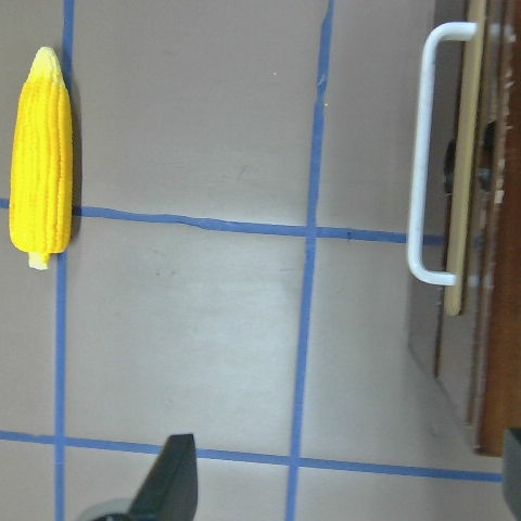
- To make the white handle bump the corn by a sideways shove, should the shove go leftward or rightward, as the camera sees it?
= leftward
- If the photo is trimmed a little at a time from the top, which of the white handle or the corn gets cut off first?
= the white handle
- If you edit the photo so the white handle and the corn trade places, would the white handle then be on the left or right of the corn?
= left
- Using top-left origin pixel coordinates, which of the white handle or the corn has the minimum vertical coordinate?
= the white handle
